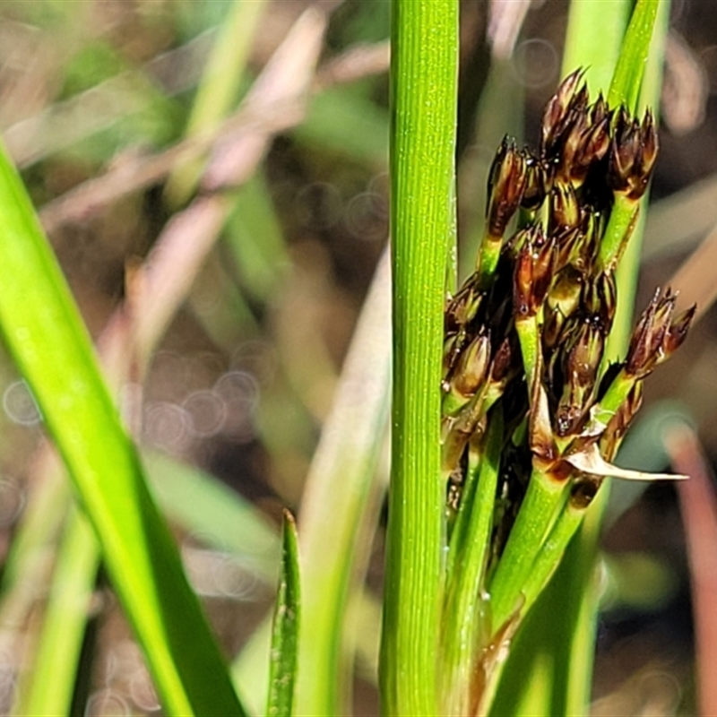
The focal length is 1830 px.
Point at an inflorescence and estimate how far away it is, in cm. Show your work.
Position in the image: (553, 304)
Edges: (499, 530), (578, 71)
Apparent span = √((578 − 499)² + (530 − 71)²) = 466 px
Actual span ≈ 2.0 cm
Distance from the camera = focal length × actual span / apparent span = 1830 × 2.0 / 466 = 7.9 cm
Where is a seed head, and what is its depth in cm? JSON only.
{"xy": [632, 154], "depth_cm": 7.7}
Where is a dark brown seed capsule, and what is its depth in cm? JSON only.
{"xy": [579, 378], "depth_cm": 7.7}
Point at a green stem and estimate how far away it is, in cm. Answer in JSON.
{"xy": [524, 544], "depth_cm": 8.3}
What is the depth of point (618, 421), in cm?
8.0
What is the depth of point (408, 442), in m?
0.076
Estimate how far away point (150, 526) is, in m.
0.089
